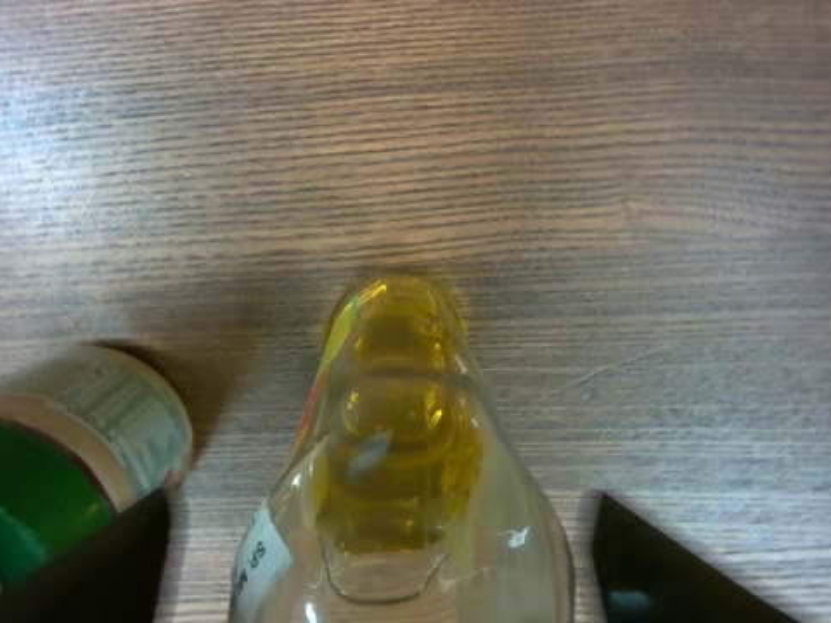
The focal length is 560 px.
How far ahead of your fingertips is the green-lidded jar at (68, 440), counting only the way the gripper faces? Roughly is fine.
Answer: Around 0.04 metres to go.
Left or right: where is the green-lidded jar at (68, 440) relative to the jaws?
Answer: Hmm, left.
